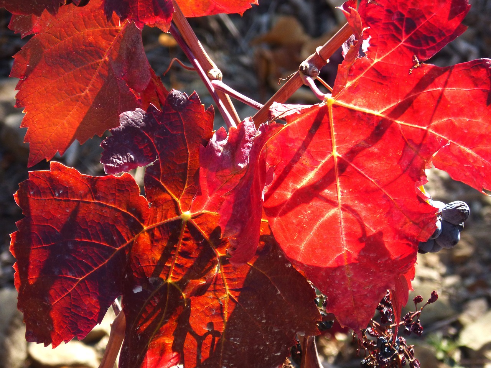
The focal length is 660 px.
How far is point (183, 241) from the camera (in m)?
0.28
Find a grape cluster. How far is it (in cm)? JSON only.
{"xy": [445, 226], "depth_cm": 31.8}
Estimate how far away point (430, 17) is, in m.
0.25
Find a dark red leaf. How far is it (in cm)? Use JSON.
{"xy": [73, 248], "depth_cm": 28.0}
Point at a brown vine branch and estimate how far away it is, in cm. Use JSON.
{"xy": [297, 79], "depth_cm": 28.4}
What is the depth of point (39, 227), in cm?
27.9
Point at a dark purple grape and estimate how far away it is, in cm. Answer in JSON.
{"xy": [455, 212], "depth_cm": 31.3}
